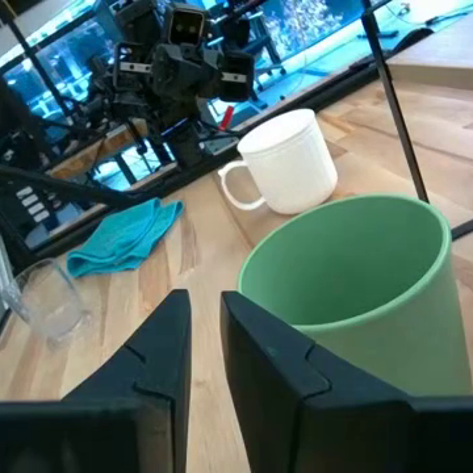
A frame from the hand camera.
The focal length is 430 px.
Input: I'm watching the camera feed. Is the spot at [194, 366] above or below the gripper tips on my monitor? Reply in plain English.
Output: In the picture, the spot at [194, 366] is below the gripper tips.
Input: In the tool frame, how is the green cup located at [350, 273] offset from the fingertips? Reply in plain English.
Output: In the end effector's frame, the offset from the fingertips to the green cup located at [350, 273] is 2.9 in right, 1.3 in down and 3.4 in forward.
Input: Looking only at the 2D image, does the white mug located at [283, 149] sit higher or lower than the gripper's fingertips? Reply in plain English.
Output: The white mug located at [283, 149] is higher in the 2D image.
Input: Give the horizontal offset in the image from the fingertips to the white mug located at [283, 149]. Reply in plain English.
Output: The horizontal offset in the image from the tool tip to the white mug located at [283, 149] is 3.8 in right.
